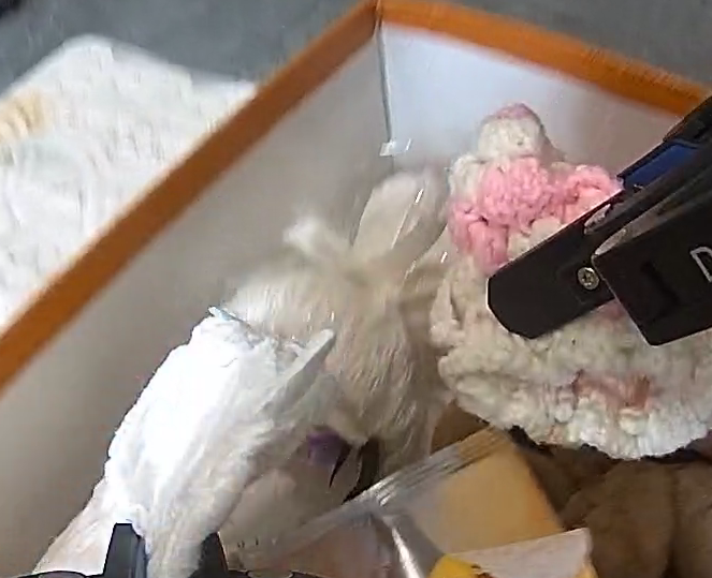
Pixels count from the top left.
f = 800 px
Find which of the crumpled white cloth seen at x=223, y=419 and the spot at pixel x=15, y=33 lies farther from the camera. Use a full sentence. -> Seen from the camera, of the crumpled white cloth seen at x=223, y=419 and the spot at pixel x=15, y=33 the further one is the spot at pixel x=15, y=33.
